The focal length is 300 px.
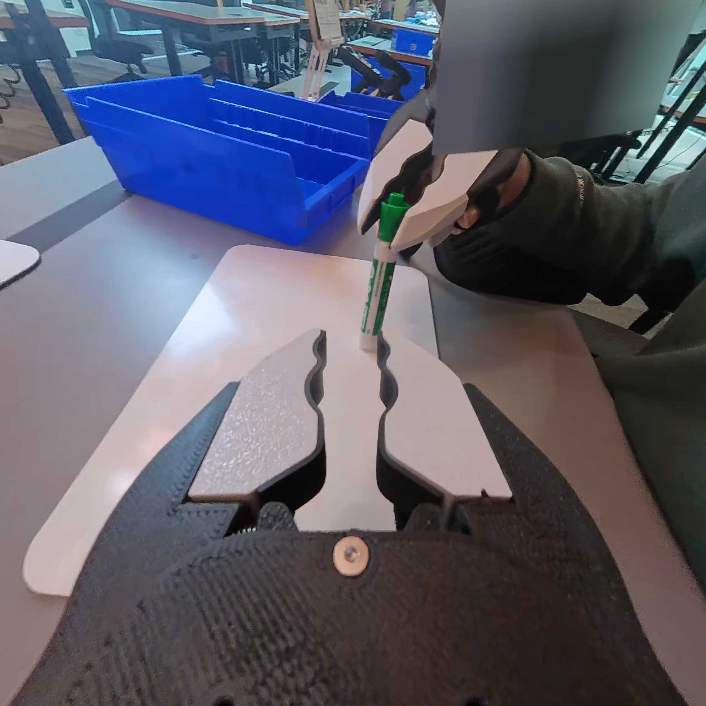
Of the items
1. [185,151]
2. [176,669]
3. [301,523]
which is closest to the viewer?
[176,669]

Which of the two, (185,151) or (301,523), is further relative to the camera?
(185,151)

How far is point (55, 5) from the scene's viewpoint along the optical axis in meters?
3.531

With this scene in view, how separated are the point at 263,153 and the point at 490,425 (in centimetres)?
31.7

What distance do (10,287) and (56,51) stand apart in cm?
57.1

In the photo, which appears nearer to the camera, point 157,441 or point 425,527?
point 425,527

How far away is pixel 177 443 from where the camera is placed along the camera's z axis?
7.4 cm

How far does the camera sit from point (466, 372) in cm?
26.4

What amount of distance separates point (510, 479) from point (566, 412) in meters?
0.232

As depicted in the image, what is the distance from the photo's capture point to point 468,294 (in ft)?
1.115

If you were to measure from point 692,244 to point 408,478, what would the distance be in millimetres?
380

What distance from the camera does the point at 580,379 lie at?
27.4 centimetres

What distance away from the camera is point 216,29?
2.388 metres

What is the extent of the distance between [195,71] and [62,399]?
15.904 ft

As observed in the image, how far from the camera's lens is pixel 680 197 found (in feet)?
0.923

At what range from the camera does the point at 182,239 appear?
34.5 centimetres

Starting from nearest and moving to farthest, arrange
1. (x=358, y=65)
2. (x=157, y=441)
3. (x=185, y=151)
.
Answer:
(x=157, y=441), (x=185, y=151), (x=358, y=65)

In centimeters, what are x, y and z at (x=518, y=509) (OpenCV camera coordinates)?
(3.4, 3.2, 6.1)

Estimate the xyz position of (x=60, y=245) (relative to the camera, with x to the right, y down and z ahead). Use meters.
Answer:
(-0.306, -0.113, 0.311)

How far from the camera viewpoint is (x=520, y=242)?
1.039 ft

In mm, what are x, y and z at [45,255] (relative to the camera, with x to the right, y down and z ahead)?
(-308, -98, 298)

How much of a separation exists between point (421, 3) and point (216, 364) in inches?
249.23

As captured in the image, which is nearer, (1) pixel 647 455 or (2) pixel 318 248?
(1) pixel 647 455
